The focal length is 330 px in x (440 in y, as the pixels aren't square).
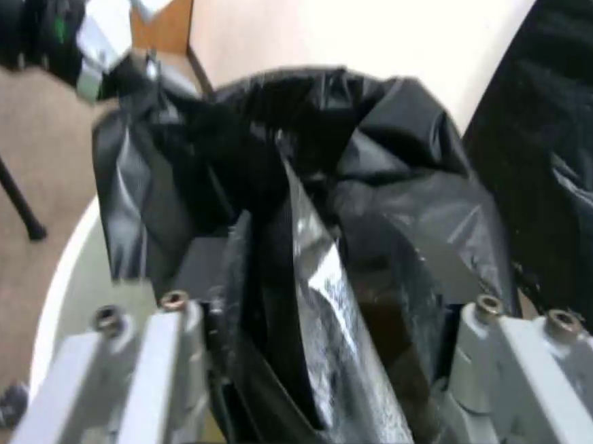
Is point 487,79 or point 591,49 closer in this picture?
point 591,49

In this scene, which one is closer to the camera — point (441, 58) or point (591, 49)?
point (591, 49)

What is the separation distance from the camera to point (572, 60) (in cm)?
32.3

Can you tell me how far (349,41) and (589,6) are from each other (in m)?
0.41

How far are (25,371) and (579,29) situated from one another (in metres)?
0.87

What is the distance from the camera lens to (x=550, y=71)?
0.34m

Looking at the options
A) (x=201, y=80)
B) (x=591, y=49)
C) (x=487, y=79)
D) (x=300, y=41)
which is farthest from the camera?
(x=201, y=80)

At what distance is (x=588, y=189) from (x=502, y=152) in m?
0.09

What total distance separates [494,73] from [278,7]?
65.8 centimetres

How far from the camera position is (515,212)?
1.207 ft

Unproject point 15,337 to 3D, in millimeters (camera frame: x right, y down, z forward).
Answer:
(-522, 161, 602)

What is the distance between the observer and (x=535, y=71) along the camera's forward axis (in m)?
0.35

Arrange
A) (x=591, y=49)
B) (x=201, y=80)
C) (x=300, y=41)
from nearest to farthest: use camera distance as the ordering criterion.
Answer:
(x=591, y=49) < (x=300, y=41) < (x=201, y=80)

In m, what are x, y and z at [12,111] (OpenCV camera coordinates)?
(-0.875, -0.256, 0.992)

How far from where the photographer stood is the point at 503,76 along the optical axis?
0.39m

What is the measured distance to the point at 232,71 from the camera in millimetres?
1227

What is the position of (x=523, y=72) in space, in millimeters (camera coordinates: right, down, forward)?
(254, -126, 365)

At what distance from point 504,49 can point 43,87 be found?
1353 mm

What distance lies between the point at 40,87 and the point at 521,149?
1390 mm

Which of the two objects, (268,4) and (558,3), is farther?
(268,4)

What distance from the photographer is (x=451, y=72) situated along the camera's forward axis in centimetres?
48.6

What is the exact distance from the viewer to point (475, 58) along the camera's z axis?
1.486 feet

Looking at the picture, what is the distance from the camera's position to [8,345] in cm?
59.1
